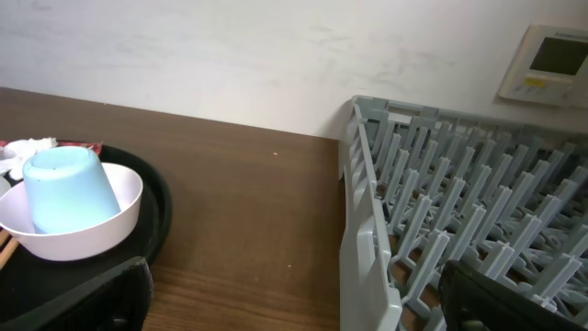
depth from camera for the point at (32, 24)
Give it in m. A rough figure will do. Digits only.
0.57
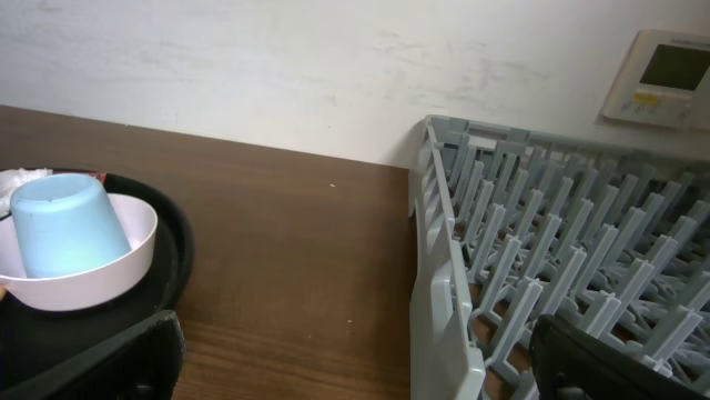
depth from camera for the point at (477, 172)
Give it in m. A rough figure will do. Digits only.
0.50
